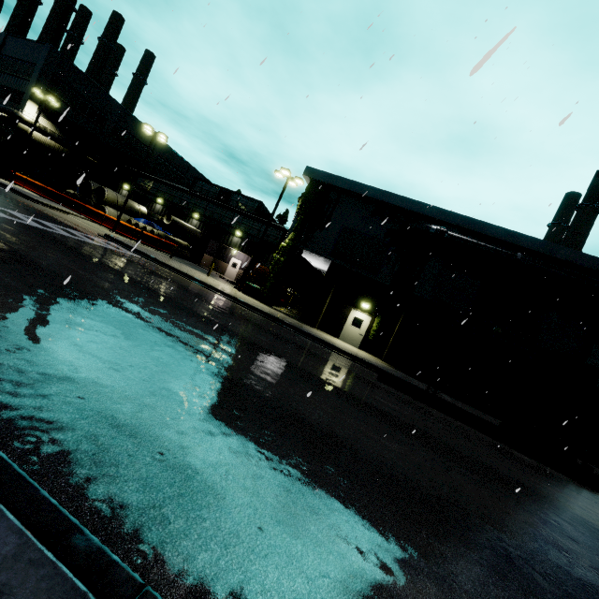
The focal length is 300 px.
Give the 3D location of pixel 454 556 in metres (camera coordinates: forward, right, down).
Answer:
(3.78, 1.96, 3.25)

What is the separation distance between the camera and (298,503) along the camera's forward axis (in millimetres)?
3480

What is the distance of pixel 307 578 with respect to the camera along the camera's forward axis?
8.54ft

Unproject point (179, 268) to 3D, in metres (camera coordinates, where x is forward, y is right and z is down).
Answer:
(21.08, -8.46, -2.21)

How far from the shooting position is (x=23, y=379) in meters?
3.48

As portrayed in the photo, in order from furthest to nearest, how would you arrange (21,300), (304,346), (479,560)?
(304,346) → (21,300) → (479,560)

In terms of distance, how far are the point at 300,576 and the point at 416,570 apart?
154cm

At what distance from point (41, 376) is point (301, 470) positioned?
353 centimetres

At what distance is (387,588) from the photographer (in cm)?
287

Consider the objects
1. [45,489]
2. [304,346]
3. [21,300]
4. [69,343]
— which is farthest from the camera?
[304,346]

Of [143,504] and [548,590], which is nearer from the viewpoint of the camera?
[143,504]

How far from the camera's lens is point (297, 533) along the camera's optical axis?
3.03 metres

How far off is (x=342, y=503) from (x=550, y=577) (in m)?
3.36

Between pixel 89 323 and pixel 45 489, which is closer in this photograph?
pixel 45 489

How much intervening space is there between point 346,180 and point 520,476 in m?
18.7

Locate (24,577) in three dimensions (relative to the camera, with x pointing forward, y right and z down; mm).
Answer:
(1568, -1438, 1458)

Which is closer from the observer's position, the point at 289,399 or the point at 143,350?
the point at 143,350

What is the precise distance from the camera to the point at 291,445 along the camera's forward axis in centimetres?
467

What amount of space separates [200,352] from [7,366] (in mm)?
3656

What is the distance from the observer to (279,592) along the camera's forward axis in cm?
238

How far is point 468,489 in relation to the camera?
19.9 feet

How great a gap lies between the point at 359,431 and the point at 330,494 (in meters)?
2.78

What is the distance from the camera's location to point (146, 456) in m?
3.16
